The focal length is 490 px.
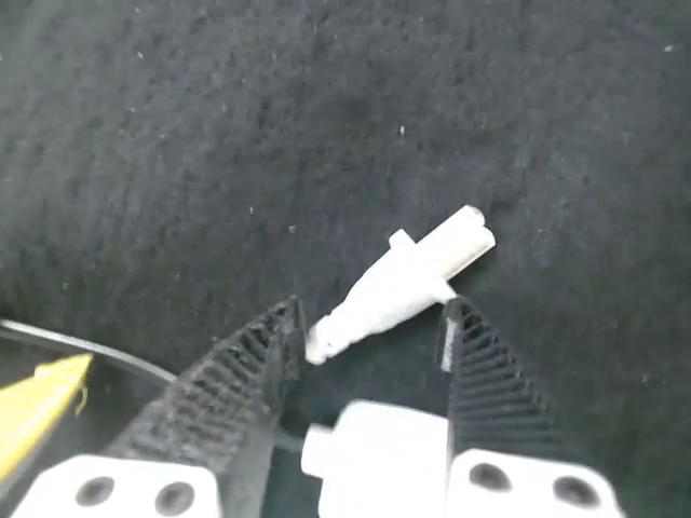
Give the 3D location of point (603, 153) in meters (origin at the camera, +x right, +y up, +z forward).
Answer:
(0.063, 0.024, 0.118)

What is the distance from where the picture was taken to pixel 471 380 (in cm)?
9.7

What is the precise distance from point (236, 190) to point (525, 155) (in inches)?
2.90

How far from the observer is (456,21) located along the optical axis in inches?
4.72

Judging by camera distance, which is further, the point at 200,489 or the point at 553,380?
the point at 553,380

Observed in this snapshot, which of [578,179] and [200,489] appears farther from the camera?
[578,179]

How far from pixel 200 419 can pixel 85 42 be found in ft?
0.35

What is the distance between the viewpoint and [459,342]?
0.11 meters

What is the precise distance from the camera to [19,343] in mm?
144

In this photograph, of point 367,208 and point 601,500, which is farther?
point 367,208

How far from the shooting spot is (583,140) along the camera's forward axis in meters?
0.12

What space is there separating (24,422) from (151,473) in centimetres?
6.2

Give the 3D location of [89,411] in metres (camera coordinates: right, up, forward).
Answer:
(-0.072, -0.046, 0.143)

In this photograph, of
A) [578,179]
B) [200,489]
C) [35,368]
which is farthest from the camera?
[35,368]

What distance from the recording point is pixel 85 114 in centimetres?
13.5

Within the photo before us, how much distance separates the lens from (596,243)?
0.12 m

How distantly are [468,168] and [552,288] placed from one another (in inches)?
1.42

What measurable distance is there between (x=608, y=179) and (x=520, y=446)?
0.232 ft

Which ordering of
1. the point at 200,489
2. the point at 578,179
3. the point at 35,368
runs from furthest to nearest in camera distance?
1. the point at 35,368
2. the point at 578,179
3. the point at 200,489

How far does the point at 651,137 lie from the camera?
116 millimetres

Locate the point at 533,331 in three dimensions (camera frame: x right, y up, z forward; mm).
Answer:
(49, -20, 123)

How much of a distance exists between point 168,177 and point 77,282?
0.134ft

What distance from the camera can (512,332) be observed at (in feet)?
0.41
